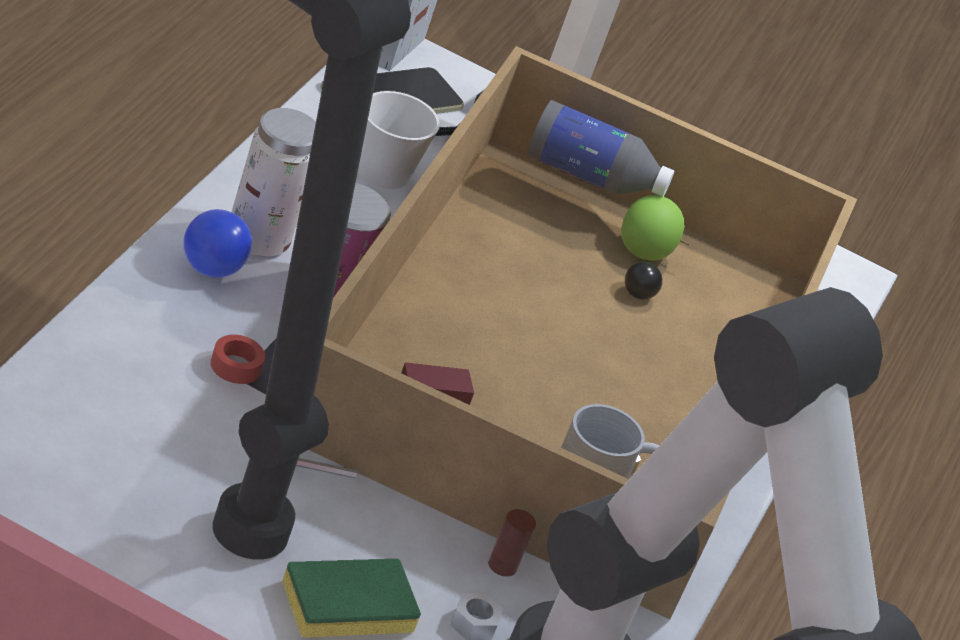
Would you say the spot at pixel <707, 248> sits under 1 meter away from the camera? no
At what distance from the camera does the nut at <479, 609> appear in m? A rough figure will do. Somewhere near 2.3 meters.
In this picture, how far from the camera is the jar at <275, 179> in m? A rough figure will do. Roughly 2.5 meters.
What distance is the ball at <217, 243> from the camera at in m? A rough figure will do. Estimated at 2.5 meters.
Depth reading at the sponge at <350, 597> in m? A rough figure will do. Its depth is about 2.2 meters.
